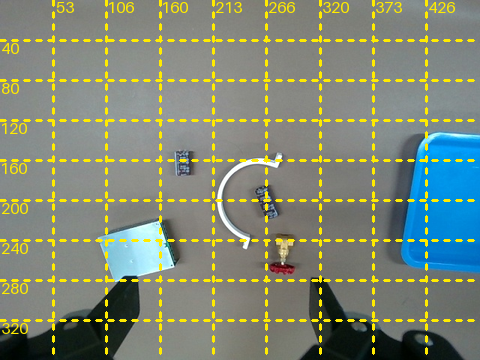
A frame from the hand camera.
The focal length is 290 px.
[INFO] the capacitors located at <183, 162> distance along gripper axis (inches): 15.6
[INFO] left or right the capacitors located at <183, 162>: left
